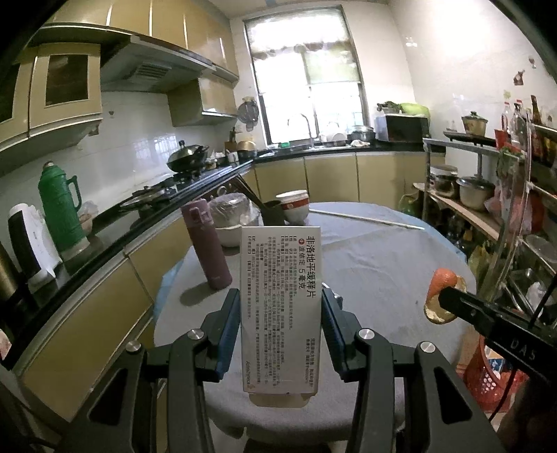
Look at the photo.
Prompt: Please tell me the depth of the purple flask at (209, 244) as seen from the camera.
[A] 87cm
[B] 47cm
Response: B

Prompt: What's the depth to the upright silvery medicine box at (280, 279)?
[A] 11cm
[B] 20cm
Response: A

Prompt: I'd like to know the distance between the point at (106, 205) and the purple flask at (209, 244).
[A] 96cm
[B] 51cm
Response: A

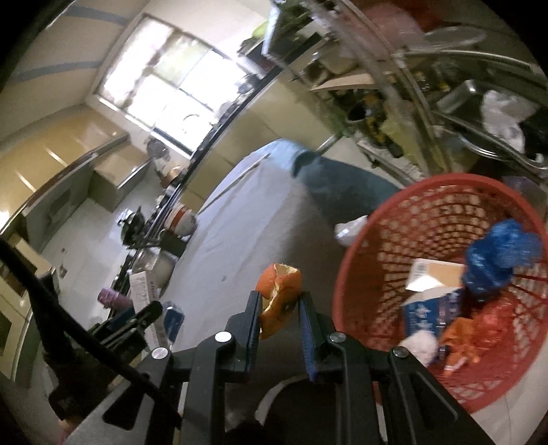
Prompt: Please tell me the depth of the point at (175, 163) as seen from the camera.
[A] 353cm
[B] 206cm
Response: B

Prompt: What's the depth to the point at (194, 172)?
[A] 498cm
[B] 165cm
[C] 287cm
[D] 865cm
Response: B

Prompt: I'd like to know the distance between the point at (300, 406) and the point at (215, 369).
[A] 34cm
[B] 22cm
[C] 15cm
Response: B

